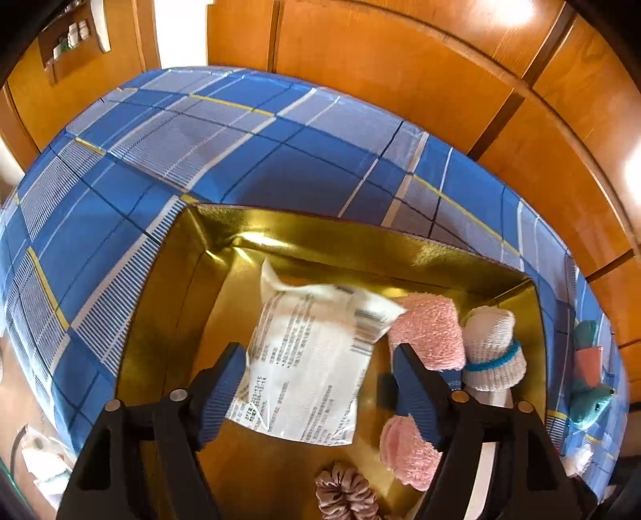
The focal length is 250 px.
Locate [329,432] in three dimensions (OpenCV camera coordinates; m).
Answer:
(0.006, 0.084, 0.116)

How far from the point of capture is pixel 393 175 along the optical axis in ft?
0.755

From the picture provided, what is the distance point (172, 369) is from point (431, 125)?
0.433 meters

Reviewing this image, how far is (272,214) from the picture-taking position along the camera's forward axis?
0.139 metres

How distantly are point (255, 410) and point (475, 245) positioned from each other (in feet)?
0.786

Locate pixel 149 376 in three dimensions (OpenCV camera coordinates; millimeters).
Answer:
(-100, 58, 112)

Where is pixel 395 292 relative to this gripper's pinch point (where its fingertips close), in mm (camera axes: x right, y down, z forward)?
(58, -24, 48)

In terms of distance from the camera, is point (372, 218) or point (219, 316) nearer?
point (219, 316)

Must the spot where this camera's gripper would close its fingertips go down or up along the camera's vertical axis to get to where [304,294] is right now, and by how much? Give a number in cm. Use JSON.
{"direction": "up", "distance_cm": 2.7}

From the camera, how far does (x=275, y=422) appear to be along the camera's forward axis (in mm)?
114

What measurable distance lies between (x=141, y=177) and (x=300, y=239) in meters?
0.190

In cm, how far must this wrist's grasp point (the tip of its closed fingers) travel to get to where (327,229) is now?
6.7

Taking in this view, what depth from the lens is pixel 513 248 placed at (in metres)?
0.226

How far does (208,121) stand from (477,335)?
343 millimetres

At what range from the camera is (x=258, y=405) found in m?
0.115

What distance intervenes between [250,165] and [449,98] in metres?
0.294

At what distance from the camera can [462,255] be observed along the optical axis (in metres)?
0.146

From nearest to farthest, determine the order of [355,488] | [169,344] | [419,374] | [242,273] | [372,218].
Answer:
1. [419,374]
2. [355,488]
3. [169,344]
4. [242,273]
5. [372,218]

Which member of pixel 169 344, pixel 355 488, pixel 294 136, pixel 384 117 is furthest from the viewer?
pixel 384 117

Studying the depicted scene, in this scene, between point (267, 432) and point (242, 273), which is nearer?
point (267, 432)

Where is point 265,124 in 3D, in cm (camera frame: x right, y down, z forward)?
(-6.2, -17.8, 23.9)

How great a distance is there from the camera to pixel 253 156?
216 millimetres

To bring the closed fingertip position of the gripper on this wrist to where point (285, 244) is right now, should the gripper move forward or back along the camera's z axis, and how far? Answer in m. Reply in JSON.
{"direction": "forward", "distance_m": 0.033}

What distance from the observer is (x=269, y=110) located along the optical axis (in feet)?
0.828

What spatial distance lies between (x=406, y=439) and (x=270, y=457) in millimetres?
84

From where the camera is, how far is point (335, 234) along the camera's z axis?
5.87 inches

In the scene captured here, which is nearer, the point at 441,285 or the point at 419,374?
the point at 419,374
